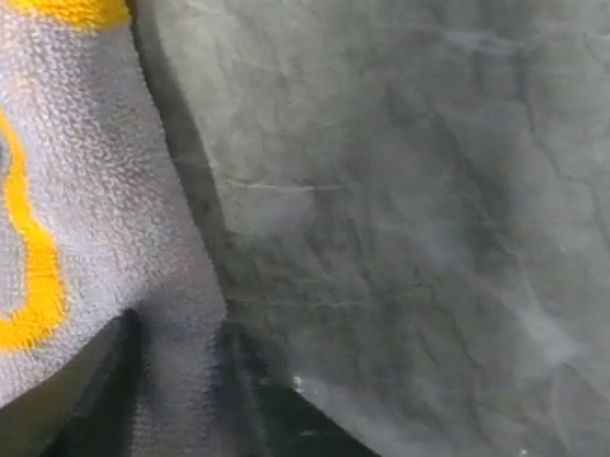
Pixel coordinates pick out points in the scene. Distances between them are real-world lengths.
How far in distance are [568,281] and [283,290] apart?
0.170 feet

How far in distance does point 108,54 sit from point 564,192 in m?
0.085

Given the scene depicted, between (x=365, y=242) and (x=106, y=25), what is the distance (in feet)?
0.210

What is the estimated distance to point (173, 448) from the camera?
0.493 ft

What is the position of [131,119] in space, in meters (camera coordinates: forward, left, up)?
(0.140, 0.034, 0.021)

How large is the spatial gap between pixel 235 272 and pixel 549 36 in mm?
72

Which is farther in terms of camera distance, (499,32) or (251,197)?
(251,197)

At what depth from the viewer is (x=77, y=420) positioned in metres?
0.102

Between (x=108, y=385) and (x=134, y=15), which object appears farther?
(x=134, y=15)

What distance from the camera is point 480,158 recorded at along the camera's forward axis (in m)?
0.127

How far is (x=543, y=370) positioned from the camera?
13.2 cm

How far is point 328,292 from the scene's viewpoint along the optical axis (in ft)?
0.470

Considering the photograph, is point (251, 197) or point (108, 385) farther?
point (251, 197)

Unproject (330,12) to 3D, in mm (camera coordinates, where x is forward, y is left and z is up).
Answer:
(130, -4, 38)

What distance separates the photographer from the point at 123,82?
0.140m

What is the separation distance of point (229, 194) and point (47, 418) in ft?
0.222

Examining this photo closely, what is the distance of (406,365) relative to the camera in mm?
141

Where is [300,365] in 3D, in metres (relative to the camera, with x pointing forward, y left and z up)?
(0.150, 0.001, -0.028)

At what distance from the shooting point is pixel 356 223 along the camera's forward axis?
5.43 inches

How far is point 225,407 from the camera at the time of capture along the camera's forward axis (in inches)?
5.65
